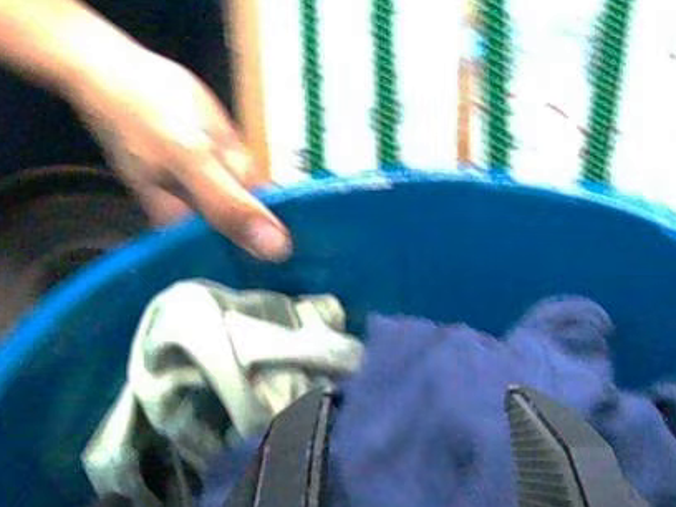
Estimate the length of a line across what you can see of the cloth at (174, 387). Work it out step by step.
Real span: about 12.2 cm
Opposite edges: (84, 449), (308, 297)
Span in the image = sqrt((308 - 84)^2 + (449 - 297)^2) = 271 px
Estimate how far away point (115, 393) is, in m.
0.282
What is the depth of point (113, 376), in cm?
28.1
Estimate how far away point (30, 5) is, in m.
0.344
